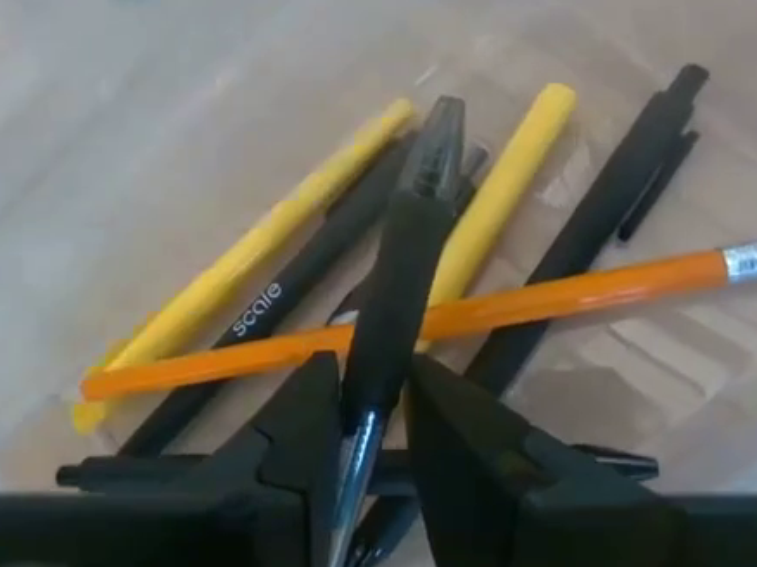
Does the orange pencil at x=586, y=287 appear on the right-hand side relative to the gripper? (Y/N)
Y.
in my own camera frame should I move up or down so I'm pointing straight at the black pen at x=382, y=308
Up.
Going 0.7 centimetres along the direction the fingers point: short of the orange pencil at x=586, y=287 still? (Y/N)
Y.
